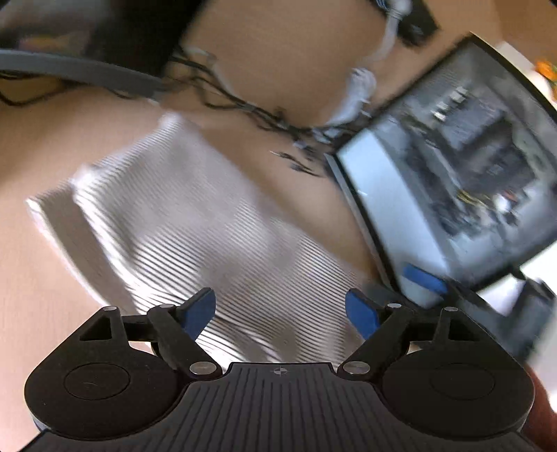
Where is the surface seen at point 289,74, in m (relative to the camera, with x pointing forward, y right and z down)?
(0.375, 0.012, -0.253)

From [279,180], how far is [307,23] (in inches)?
9.92

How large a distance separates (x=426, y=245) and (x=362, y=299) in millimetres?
251

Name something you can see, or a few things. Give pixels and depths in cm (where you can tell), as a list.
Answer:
- tan table (42, 278)
- striped white garment (195, 223)
- computer case (463, 167): 30.6 cm

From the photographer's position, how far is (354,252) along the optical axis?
0.389 metres

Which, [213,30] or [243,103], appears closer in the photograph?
[213,30]

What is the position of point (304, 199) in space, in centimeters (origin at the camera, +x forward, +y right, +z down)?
(37.7, 3.2, -4.0)

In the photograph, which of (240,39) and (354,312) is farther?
(240,39)

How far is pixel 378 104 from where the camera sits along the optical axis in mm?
449

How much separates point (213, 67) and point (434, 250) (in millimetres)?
400

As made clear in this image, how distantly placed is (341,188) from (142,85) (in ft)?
1.206

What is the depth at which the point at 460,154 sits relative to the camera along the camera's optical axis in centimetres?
30.9

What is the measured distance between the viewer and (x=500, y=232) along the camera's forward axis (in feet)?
0.830

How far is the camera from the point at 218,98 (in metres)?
0.353

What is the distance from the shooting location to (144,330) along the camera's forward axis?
7.9 centimetres

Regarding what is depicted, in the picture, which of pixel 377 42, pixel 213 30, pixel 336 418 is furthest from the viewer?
pixel 377 42

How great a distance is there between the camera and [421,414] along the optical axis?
0.125 feet

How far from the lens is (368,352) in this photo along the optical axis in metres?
0.065
